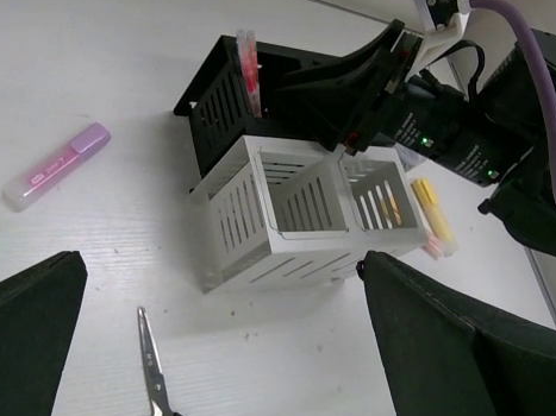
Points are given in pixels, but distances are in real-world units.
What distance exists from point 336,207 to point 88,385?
260mm

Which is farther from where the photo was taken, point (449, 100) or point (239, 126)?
point (239, 126)

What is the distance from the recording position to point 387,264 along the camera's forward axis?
0.13m

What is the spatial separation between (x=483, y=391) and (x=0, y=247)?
0.40 m

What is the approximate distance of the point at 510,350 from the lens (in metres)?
0.07

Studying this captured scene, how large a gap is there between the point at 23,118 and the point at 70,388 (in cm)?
25.2

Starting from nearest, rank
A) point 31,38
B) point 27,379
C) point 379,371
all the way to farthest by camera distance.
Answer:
point 27,379 < point 31,38 < point 379,371

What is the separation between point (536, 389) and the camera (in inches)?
2.63

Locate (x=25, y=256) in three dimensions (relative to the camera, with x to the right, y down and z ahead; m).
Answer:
(-0.216, 0.041, 0.381)

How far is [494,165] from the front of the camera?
0.38 metres

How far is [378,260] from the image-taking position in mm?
140

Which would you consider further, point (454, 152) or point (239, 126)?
point (239, 126)

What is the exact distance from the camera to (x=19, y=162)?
0.41 m

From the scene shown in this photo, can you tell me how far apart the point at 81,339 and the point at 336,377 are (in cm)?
26.8

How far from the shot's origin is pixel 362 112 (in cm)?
38.7

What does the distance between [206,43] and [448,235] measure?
0.43 meters

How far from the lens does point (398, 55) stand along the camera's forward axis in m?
0.36

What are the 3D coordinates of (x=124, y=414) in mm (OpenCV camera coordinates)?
(-128, 172, 375)

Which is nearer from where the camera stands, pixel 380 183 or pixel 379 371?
pixel 380 183

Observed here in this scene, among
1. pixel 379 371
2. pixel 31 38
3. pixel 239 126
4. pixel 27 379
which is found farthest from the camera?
pixel 379 371

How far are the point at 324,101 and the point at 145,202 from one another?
0.20m

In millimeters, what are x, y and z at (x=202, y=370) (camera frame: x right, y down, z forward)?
(-70, 151, 427)

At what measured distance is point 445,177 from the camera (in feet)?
2.51
